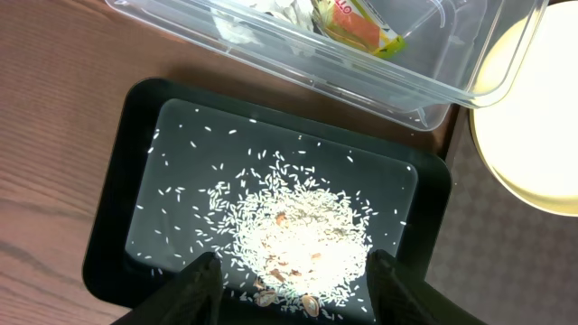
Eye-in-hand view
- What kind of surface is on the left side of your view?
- It is a brown surface with a wood-grain look.
- Give me the range from the camera to the spot at pixel (472, 96). [millimetres]
- around 168 mm
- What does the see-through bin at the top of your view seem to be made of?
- Clear plastic
- Given the spot at pixel (247, 25) and the yellow plate seen at (533, 117), return the one closer to the camera.
- the spot at pixel (247, 25)
- What depth does the camera see the spot at pixel (65, 89) at? [millimetres]
- around 270 mm
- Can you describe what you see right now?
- I see a black tray with a pile of small white grains and a few brownish bits, next to a clear bin holding a colourful wrapper and a round cream-coloured item, with my two dark gripper fingers at the bottom.
